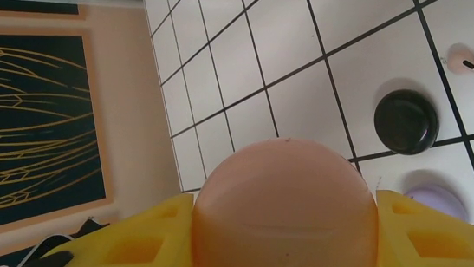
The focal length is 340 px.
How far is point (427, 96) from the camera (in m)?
0.25
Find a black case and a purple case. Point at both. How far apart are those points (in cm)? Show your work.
Black case: at (406, 122), depth ≈ 25.1 cm
Purple case: at (438, 200), depth ≈ 23.7 cm
Offset in the image plane ≈ 5.6 cm
Depth offset = 25.1 − 23.7 = 1.4 cm
Total distance = √(offset in the image plane² + depth offset²) = √(5.6² + 1.4²) = 5.8 cm
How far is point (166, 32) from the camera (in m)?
0.61
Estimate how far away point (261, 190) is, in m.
0.08
